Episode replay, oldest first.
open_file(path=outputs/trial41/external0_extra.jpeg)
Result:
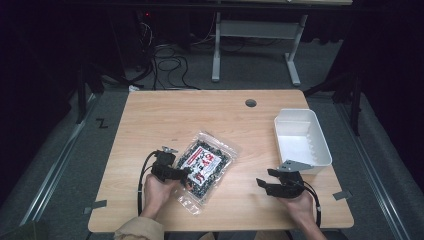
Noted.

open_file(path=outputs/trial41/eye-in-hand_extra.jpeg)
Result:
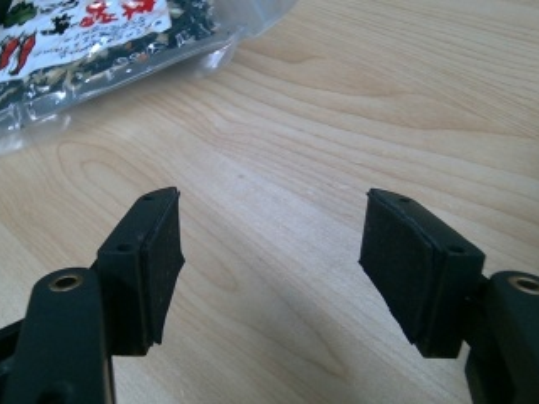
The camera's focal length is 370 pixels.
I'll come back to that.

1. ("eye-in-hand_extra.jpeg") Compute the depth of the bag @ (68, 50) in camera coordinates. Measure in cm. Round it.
19
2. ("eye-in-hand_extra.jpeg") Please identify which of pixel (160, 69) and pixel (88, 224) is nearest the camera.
pixel (88, 224)
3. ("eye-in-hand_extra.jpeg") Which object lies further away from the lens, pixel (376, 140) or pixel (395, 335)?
pixel (376, 140)
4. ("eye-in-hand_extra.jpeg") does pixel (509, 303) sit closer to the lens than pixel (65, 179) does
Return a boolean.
true
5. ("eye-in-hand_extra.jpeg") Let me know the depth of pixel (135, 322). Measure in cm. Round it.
7
